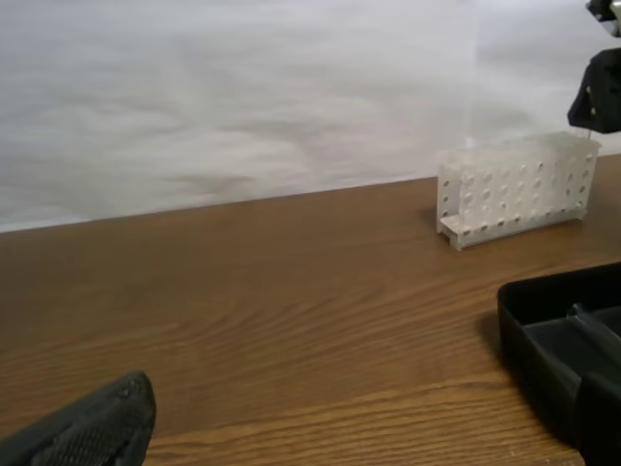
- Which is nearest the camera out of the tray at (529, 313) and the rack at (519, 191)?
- The closer one is the tray.
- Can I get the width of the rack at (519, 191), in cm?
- About 10.7cm.
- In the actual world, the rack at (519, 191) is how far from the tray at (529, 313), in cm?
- Close to 17.0cm.
